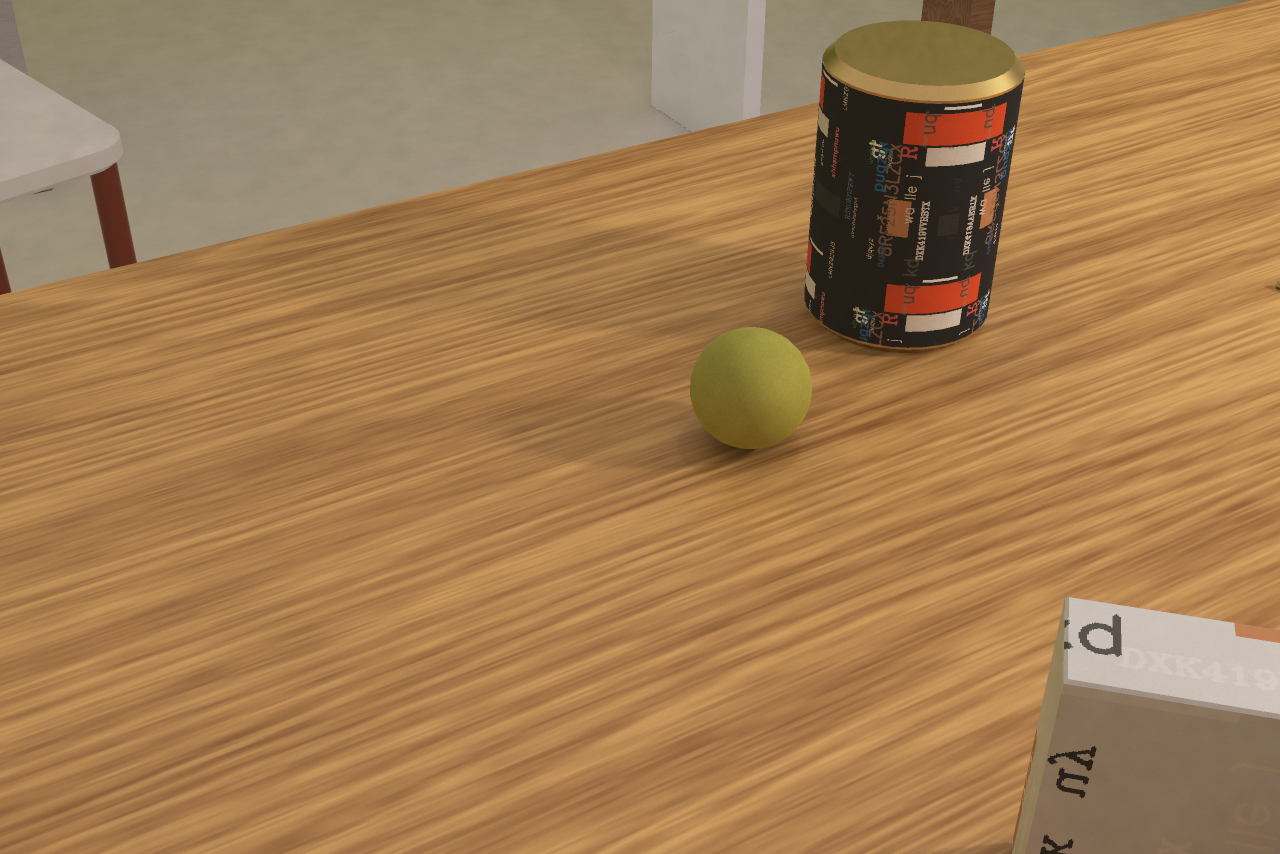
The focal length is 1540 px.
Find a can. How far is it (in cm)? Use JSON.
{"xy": [910, 182], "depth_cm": 55.6}
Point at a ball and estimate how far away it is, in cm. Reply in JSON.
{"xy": [750, 388], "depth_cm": 51.9}
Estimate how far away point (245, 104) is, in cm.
274.7
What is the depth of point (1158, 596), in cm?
48.2
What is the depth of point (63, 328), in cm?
61.2
